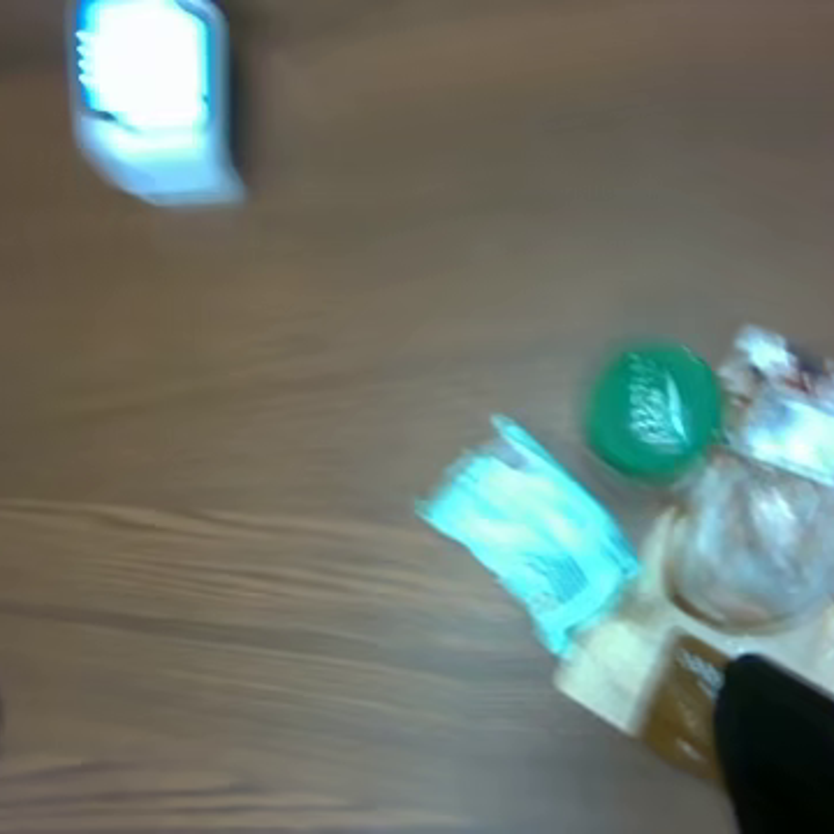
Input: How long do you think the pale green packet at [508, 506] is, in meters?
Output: Around 0.114 meters
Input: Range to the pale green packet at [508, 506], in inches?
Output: Around 16.6 inches
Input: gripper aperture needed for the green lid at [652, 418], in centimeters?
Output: Around 6.4 centimeters
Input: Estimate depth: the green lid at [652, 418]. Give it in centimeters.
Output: Around 35.3 centimeters
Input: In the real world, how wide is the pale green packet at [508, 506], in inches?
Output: Around 2.7 inches
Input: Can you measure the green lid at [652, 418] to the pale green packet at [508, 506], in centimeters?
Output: Around 10.1 centimeters
